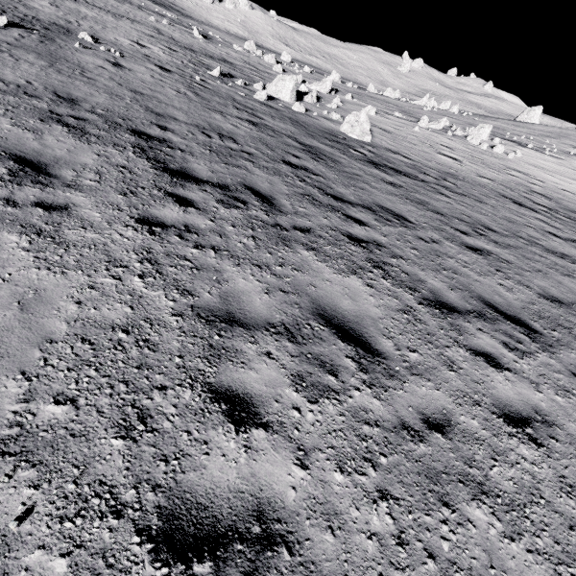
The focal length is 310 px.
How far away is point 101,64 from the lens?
37.5 feet

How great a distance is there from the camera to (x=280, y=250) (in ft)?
17.7

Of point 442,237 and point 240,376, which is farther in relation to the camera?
point 442,237

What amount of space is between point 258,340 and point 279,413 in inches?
36.2

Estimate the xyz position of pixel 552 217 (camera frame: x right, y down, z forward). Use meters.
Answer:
(12.53, -3.35, 14.75)

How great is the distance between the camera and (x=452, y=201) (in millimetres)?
12034

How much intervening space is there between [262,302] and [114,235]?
89.9 inches

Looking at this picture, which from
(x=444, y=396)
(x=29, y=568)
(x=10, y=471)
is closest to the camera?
(x=29, y=568)

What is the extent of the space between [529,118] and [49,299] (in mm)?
70647

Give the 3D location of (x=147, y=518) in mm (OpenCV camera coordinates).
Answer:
(-973, 1594, 2103)

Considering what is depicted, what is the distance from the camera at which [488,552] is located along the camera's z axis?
2661mm

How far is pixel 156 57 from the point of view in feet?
53.8

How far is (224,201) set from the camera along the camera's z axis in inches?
242

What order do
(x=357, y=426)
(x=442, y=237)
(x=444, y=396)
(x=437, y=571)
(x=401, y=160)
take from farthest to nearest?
1. (x=401, y=160)
2. (x=442, y=237)
3. (x=444, y=396)
4. (x=357, y=426)
5. (x=437, y=571)

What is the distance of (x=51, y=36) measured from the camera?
40.7 ft

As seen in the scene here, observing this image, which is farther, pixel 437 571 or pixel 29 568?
pixel 437 571

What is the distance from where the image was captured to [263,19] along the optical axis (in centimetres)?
7312

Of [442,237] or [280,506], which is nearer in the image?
[280,506]

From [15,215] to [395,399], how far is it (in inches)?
209

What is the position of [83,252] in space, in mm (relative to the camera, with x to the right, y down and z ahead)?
(-2588, -455, 3842)

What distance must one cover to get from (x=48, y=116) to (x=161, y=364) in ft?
22.7

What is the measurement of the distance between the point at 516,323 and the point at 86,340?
7165mm

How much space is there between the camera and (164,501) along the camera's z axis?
2206mm
